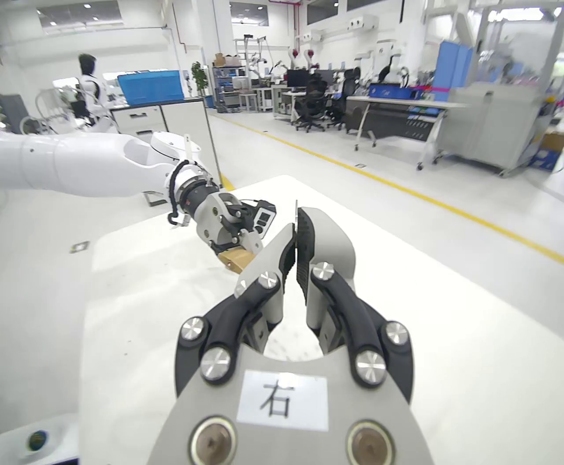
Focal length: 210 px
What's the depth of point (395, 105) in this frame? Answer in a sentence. That's 2.59 m.
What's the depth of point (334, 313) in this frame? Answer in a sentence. That's 0.08 m.
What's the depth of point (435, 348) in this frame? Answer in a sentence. That's 0.27 m.
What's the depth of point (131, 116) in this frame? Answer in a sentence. That's 1.92 m.
